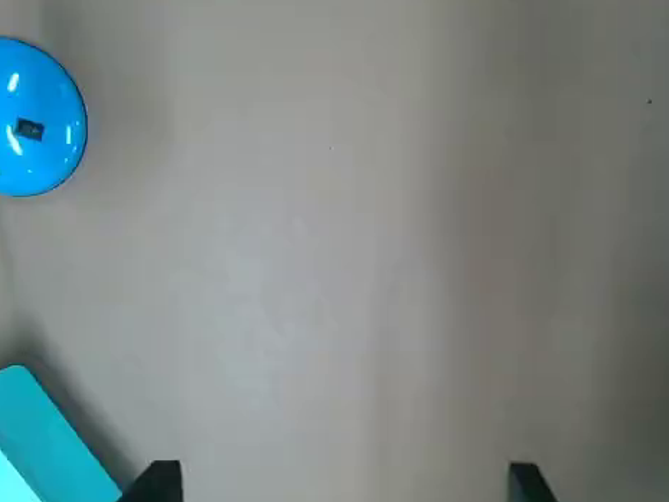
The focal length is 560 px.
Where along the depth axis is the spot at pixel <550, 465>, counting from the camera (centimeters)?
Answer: ~56.3 cm
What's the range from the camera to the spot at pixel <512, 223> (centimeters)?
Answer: ~53.1 cm
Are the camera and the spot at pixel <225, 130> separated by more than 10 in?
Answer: yes
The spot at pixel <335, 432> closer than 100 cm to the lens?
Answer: yes
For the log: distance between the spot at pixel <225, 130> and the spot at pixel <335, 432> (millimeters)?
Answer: ~323 mm
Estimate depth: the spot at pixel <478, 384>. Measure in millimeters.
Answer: ~557 mm
